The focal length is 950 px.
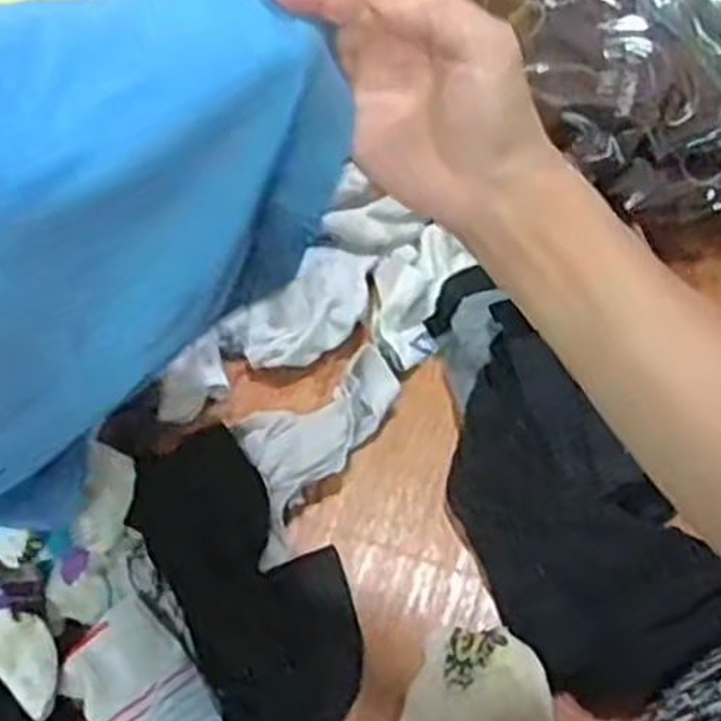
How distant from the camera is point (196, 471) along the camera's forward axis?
0.722 meters

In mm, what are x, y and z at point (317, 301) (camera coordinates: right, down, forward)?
(-37, -52, 834)

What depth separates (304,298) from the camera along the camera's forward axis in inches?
32.92

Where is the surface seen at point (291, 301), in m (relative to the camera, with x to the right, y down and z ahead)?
(-0.061, -0.052, 0.836)

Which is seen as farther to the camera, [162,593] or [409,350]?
[409,350]

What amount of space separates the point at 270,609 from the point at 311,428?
154mm

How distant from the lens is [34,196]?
1.257 feet

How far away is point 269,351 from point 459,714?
0.339m

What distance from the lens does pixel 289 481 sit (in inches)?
30.02

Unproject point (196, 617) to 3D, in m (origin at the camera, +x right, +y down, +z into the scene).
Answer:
(-0.119, 0.187, 0.693)

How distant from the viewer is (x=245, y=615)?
699mm

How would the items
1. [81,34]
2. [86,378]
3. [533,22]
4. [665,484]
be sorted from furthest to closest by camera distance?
[533,22]
[86,378]
[665,484]
[81,34]

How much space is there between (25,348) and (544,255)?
0.247 metres

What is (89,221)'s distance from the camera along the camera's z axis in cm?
40.8

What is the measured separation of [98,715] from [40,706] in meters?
0.041

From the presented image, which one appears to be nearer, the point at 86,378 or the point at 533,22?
the point at 86,378

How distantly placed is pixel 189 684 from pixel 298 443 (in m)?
0.206

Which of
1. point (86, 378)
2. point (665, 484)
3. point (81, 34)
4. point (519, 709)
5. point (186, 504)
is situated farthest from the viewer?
point (186, 504)

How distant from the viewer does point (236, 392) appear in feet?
2.734

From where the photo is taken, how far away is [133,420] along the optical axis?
2.578 ft

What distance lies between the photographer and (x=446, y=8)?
379mm

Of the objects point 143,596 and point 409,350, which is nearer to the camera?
point 143,596

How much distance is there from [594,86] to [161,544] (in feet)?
1.663
